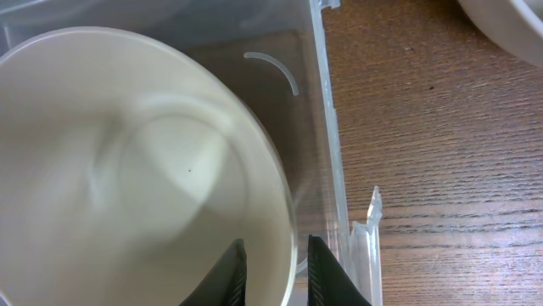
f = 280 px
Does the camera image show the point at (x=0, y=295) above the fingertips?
No.
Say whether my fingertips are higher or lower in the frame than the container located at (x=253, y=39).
In the frame, the fingertips appear lower than the container located at (x=253, y=39).
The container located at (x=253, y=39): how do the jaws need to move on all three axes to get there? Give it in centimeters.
Along the gripper's own axes, the container located at (x=253, y=39) is offset from the fingertips by 1.0 cm to the left, 6.4 cm up and 10.1 cm forward.
